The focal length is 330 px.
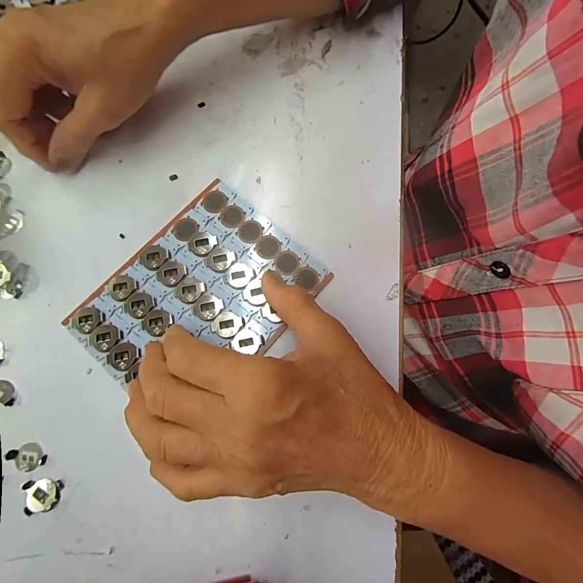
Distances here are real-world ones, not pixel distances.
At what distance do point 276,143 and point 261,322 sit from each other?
14.7 centimetres

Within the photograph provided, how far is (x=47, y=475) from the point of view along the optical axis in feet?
0.658

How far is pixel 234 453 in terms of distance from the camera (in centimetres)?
16.2

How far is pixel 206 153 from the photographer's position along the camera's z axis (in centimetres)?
26.4

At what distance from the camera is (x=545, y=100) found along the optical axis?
0.168m

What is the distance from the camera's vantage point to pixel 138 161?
0.259m

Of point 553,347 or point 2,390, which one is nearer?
point 553,347

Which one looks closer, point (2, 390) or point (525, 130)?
point (525, 130)

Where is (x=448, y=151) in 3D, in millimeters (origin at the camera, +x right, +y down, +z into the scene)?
(105, -93, 219)

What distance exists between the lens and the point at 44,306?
23.0 centimetres

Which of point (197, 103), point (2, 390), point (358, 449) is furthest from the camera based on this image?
point (197, 103)

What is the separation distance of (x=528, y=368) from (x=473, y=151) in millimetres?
134

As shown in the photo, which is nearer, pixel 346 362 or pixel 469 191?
pixel 346 362

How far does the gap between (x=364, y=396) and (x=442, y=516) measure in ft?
0.250

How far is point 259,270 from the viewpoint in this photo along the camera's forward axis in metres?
0.235

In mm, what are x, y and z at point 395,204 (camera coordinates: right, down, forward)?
(79, -66, 250)

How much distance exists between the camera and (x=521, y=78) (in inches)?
6.83

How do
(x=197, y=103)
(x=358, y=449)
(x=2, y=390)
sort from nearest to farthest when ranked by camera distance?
(x=358, y=449) < (x=2, y=390) < (x=197, y=103)

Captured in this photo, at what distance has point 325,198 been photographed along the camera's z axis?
25.5 cm

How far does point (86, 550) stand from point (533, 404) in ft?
0.902

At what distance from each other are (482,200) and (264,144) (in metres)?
0.165

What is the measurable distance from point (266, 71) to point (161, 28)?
3.96 inches

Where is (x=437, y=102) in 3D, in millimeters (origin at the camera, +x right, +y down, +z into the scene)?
(535, -693, 1208)
